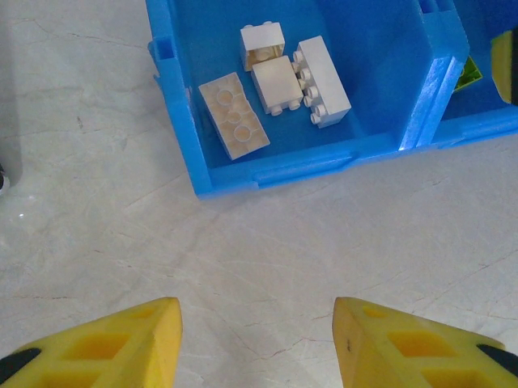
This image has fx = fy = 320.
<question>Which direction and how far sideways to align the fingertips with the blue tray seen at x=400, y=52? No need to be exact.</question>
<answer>89 millimeters right</answer>
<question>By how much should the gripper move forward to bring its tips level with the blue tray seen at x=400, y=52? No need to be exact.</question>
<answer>143 millimeters</answer>
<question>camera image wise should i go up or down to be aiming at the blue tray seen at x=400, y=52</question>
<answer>Up</answer>
